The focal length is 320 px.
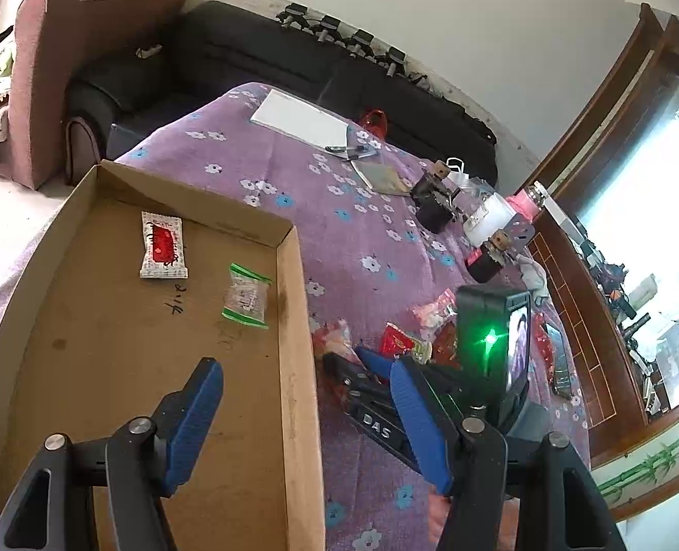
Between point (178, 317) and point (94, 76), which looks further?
point (94, 76)

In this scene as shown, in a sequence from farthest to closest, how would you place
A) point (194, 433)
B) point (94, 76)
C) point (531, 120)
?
point (531, 120), point (94, 76), point (194, 433)

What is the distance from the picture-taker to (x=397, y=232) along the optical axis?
477 mm

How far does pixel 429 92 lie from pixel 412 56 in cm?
22.1

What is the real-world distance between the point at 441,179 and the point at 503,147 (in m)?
1.533

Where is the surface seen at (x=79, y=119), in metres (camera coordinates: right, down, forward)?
(-1.006, -0.634, 0.813)

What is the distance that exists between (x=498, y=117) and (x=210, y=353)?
2008 millimetres

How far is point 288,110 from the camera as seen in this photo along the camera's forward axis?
57.3cm

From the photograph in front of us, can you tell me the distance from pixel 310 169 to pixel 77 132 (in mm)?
1157

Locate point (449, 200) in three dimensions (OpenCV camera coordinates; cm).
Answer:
(19.8, -13.3, 53.1)

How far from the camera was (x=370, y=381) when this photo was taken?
21.2 centimetres

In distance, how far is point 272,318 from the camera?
264mm

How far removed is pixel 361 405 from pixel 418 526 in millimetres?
156

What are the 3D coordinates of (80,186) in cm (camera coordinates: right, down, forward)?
(-20.9, -7.5, 18.6)

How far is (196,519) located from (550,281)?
1510 mm

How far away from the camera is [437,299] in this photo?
1.376 ft

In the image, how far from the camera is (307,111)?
0.607 m

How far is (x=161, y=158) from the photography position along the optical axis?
12.06 inches

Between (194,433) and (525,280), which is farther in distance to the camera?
(525,280)

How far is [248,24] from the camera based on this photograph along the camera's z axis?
1112 millimetres

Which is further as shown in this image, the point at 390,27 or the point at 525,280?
the point at 390,27

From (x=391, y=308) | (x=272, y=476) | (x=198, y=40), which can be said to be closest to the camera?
(x=272, y=476)

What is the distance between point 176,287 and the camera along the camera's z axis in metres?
0.228
